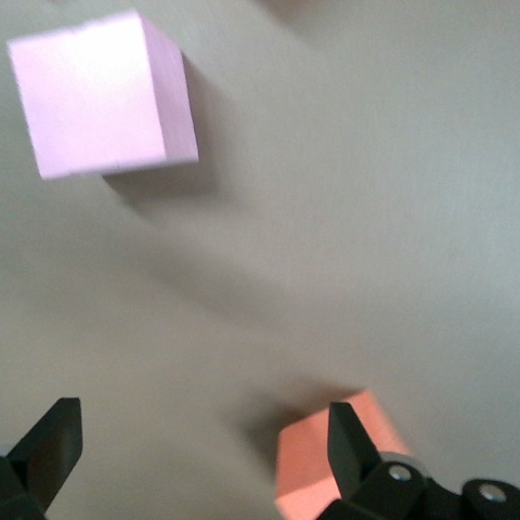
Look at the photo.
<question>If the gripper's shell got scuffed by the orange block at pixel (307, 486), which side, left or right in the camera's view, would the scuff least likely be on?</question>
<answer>Left</answer>
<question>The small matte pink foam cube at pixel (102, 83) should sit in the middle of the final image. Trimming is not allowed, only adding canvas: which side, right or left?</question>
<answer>Left</answer>
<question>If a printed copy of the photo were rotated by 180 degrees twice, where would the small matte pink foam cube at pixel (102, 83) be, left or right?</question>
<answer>Left</answer>
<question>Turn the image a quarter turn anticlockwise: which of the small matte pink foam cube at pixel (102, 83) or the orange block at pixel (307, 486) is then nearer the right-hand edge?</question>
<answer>The orange block</answer>
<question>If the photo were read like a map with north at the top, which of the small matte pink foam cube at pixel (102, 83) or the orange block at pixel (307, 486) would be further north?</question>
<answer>The small matte pink foam cube</answer>
